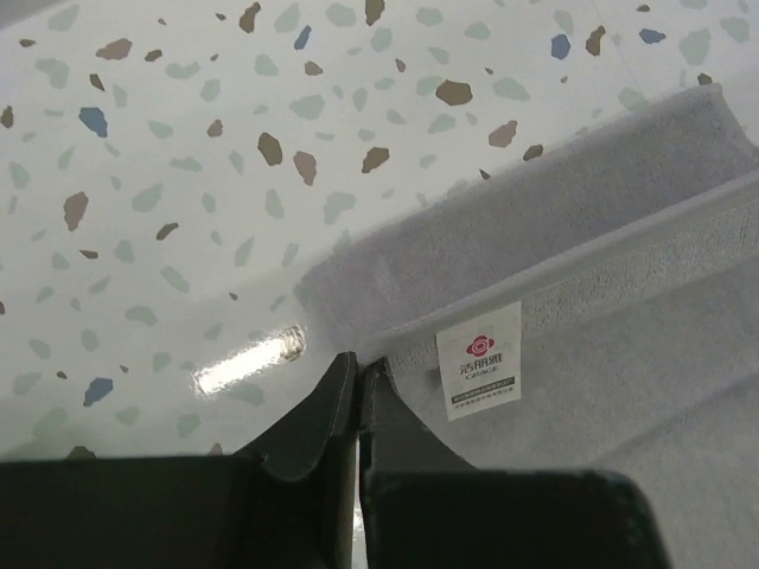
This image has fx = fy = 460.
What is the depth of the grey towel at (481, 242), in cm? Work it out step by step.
True span ≈ 27.0 cm
Edge pixels: (327, 321), (732, 116)
Apparent span = √((732 − 327)² + (321 − 116)²) = 454 px
Depth = focal length × true span / apparent span = 460 × 27.0 / 454 = 27.4 cm
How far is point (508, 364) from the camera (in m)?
0.174
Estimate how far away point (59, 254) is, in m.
0.259
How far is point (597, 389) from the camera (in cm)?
25.8
